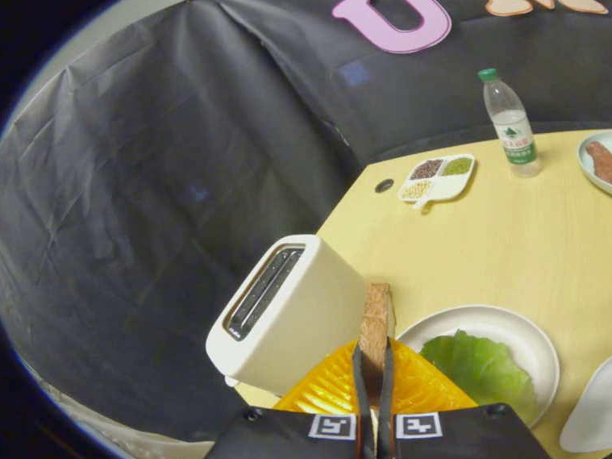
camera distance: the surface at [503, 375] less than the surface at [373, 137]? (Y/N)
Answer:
Y
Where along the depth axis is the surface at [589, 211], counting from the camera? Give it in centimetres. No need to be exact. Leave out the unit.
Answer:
20
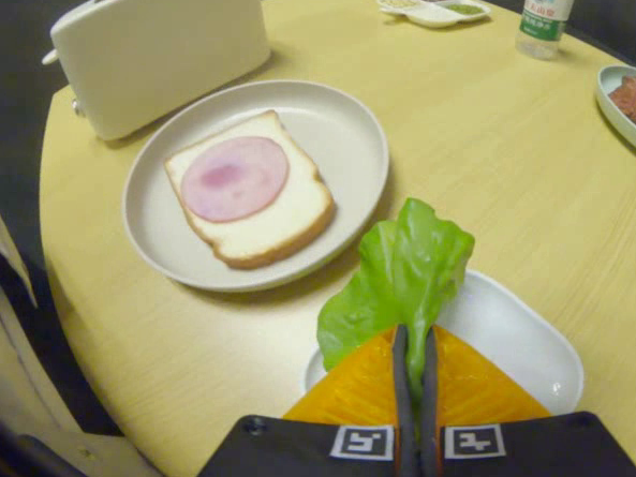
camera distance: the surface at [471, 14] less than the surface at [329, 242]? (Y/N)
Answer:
N
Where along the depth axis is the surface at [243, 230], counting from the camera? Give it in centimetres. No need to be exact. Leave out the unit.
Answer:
22
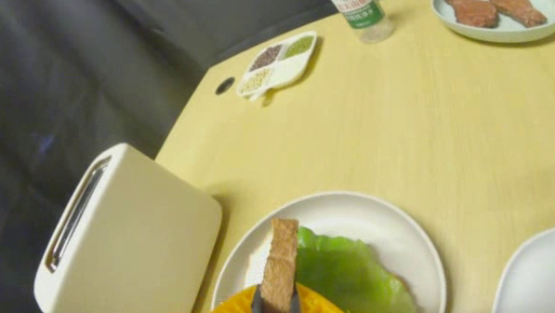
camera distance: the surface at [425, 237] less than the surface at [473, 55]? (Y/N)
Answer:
Y
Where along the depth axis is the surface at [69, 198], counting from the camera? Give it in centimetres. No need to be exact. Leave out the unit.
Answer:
67
